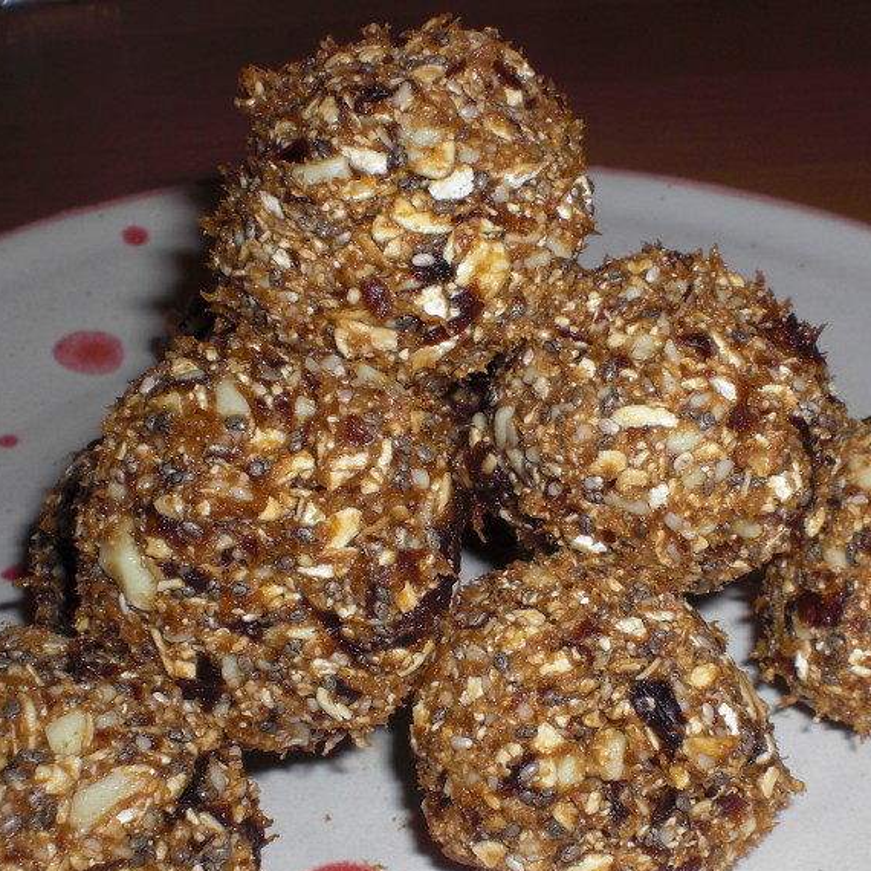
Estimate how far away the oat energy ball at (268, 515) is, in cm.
17.8
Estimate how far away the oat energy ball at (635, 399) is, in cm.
21.0
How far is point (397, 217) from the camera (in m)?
0.17
